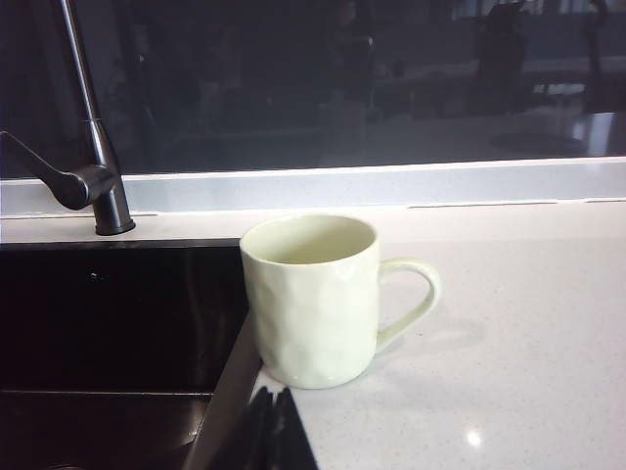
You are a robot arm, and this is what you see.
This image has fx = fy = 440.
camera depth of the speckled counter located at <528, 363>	11.6 in.
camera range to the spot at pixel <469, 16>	21.2 in.
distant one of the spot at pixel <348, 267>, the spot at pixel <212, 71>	The spot at pixel <212, 71>.
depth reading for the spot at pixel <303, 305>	10.0 in.
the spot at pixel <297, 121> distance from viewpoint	23.6 in.
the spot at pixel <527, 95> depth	22.3 in.
